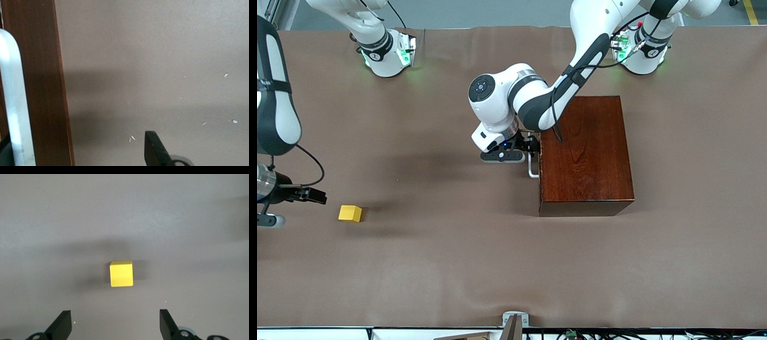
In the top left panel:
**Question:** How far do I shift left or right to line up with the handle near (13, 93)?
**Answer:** left: 4 centimeters

